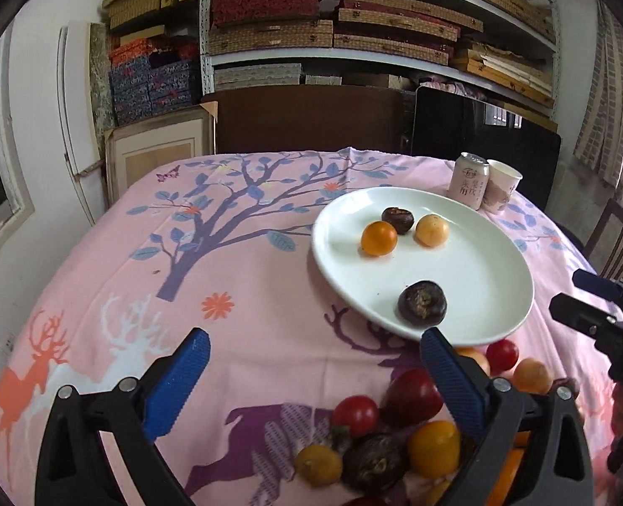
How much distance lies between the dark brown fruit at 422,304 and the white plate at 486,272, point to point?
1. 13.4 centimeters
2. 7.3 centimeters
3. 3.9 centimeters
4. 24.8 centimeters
1
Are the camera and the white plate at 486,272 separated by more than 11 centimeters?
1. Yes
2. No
1
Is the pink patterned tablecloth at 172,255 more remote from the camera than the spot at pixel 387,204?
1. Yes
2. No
2
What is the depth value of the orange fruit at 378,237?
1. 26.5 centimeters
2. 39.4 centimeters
1
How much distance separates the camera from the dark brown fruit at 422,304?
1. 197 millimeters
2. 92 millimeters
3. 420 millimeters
1
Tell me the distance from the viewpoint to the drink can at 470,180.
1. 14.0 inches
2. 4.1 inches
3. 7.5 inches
1
